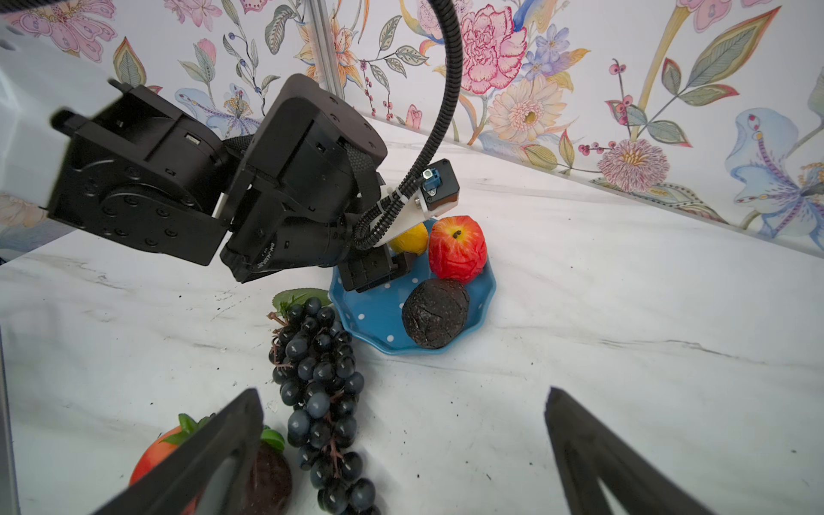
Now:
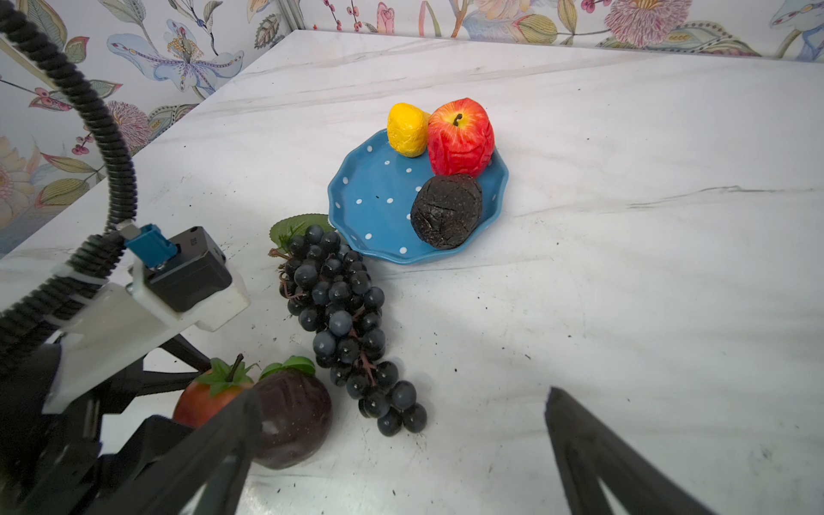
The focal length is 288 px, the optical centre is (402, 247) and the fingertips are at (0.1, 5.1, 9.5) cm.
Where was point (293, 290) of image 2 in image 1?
[282, 359]
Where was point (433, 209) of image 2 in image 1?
[422, 312]
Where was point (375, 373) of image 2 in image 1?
[340, 463]
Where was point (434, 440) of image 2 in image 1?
out of view
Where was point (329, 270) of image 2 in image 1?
[318, 345]
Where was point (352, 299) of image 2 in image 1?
[333, 380]
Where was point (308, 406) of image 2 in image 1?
[270, 488]
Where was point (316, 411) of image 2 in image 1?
[276, 494]
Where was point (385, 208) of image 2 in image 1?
[382, 293]
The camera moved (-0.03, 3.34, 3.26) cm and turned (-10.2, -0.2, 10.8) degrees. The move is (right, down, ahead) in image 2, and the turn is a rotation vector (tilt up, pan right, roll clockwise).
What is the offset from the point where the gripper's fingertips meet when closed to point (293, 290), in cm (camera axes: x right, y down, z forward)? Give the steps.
In image 1: (282, 359)
Lens distortion: small, but non-square pixels can throw off triangulation
Depth by eye ≈ 26.4 cm
Right of the camera ≈ -10.0 cm
Down from the camera ≈ 3.7 cm
Offset = (right, down, depth) - fingertips = (-10.0, 3.7, 26.4) - (0.1, 5.1, 9.5) = (-10.1, -1.4, 16.9) cm
Would the fingertips close on that exact spot? no
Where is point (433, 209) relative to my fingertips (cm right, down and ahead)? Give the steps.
In image 1: (422, 312)
Lens distortion: small, but non-square pixels can throw off triangulation
Depth by eye ≈ 24.3 cm
Right of the camera ≈ 2.6 cm
Down from the camera ≈ -3.0 cm
Offset = (right, down, depth) - fingertips = (2.6, -3.0, 24.3) - (0.1, 5.1, 9.5) = (2.5, -8.1, 14.8) cm
Would the fingertips close on that exact spot? no
